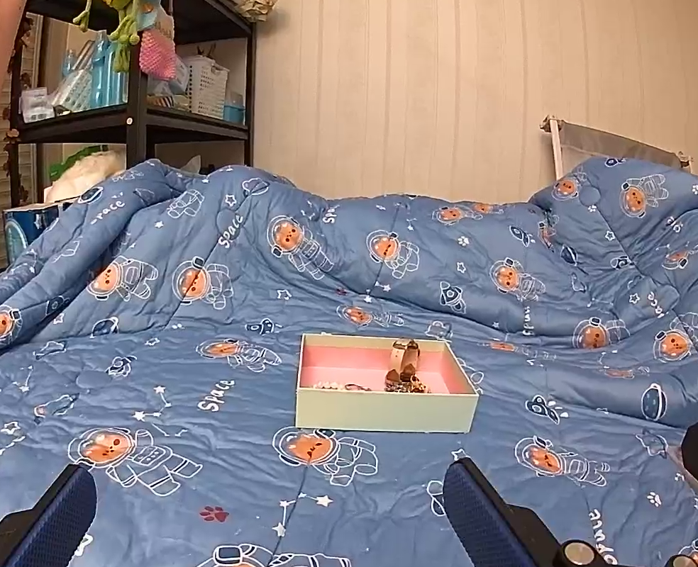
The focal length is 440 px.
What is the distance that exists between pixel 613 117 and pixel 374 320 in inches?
55.73

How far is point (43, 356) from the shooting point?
49.1 cm

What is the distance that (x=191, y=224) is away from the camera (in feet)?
2.29

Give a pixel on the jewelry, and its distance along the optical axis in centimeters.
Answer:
(403, 377), 54.8 centimeters

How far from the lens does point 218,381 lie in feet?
1.66

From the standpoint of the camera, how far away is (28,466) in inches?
11.19

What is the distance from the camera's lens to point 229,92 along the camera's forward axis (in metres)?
1.51

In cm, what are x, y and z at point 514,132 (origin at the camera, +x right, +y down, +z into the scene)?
(64.1, -57.9, 150.4)

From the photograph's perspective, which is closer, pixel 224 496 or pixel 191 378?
pixel 224 496

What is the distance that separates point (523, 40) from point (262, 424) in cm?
166.8

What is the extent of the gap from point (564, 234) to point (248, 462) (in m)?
0.86

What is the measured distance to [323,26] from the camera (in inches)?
59.73

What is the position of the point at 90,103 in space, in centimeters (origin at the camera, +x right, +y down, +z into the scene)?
(-65.7, -51.0, 94.6)

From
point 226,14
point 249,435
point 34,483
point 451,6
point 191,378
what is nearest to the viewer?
point 34,483

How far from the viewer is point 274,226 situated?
779 millimetres

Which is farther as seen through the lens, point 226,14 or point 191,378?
point 226,14

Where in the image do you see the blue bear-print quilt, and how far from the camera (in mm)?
(201, 501), 298 mm

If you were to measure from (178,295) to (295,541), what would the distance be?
0.49 meters

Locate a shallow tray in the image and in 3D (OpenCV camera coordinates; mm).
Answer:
(386, 412), at (42, 134, 444)

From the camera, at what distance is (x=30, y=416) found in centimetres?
36.3
